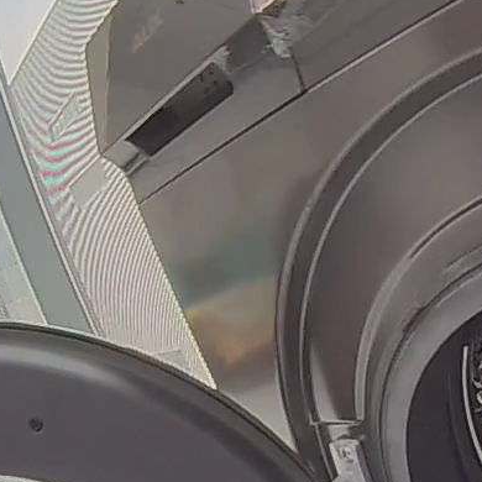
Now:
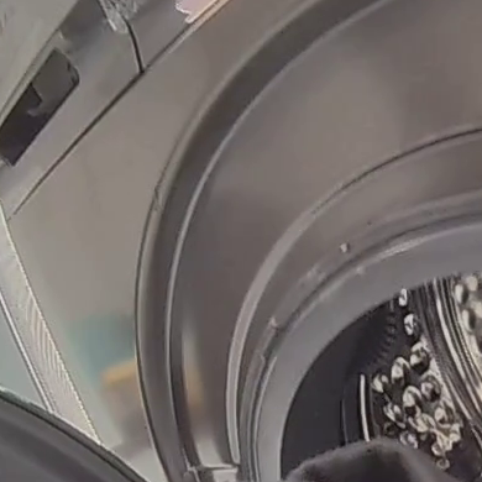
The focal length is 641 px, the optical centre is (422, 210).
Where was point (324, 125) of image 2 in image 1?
[471, 148]
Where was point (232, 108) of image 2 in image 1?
[388, 127]
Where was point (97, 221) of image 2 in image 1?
[241, 210]
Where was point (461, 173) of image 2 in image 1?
out of view
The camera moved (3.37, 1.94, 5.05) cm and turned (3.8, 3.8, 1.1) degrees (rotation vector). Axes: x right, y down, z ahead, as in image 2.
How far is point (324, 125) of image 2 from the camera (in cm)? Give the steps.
Match in image 1: (471, 148)
Lens distortion: small
Corrected for the turn = (471, 148) rotated by (-3.8, -3.8, -1.1) degrees = (427, 190)
Shift in x = 427 - 324 = 103 px
Pixels from centre = 427 - 422 = 5 px
Depth = (focal length · move right - pixels from centre · move ahead) / shift = (641 · 3.37 - 5 · 5.05) / 103 = (2160.17 - 25.25) / 103 = 2134.92 / 103 = 20.7 cm
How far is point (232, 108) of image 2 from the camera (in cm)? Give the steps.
Match in image 1: (388, 127)
Lens distortion: small
Corrected for the turn = (388, 127) rotated by (-3.8, -3.8, -1.1) degrees = (344, 171)
Shift in x = 344 - 232 = 112 px
Pixels from centre = 344 - 422 = -78 px
Depth = (focal length · move right - pixels from centre · move ahead) / shift = (641 · 3.37 - (-78) · 5.05) / 112 = (2160.17 - (-393.9)) / 112 = 2554.07 / 112 = 22.8 cm
